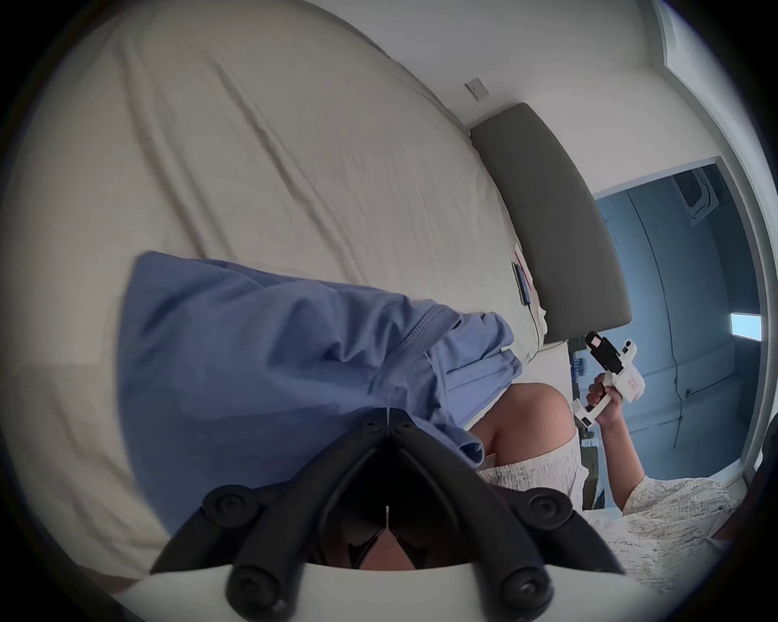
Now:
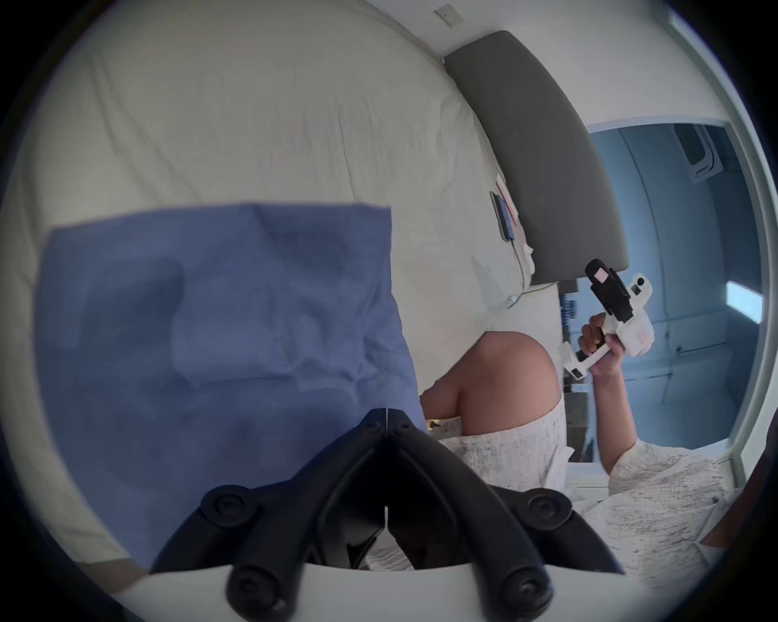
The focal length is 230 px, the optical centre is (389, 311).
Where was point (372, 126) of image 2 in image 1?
[442, 215]
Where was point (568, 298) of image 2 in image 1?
[577, 356]
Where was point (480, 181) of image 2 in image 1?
[505, 254]
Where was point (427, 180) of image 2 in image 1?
[475, 259]
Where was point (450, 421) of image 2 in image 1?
[488, 457]
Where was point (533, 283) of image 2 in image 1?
[546, 342]
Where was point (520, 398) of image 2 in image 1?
[544, 430]
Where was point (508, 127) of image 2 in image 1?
[524, 199]
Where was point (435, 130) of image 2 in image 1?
[474, 212]
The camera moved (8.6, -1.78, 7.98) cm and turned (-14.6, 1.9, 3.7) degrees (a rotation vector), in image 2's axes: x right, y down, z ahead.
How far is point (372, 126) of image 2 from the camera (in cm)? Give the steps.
Match in image 1: (442, 215)
Lens distortion: too large to triangulate
Depth by eye ≈ 23.2 cm
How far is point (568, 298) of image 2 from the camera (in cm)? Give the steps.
Match in image 1: (577, 356)
Lens distortion: too large to triangulate
Depth by eye ≈ 401.9 cm
